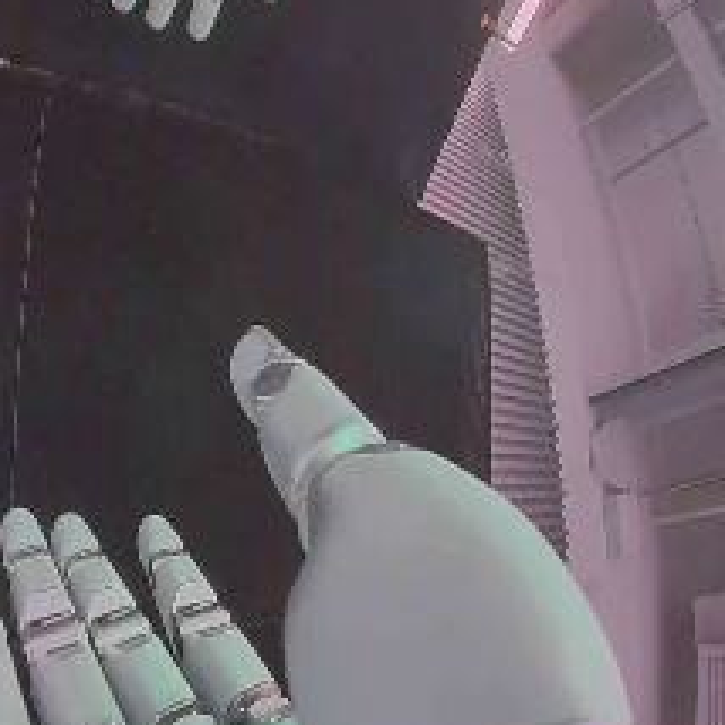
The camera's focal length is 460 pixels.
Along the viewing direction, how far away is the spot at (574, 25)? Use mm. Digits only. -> 2652
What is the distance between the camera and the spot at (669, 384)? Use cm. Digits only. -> 167.8
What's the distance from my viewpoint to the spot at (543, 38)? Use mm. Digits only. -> 2770
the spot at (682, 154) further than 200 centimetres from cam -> yes
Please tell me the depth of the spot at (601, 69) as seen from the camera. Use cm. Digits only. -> 260.5
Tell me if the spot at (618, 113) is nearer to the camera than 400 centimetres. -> yes
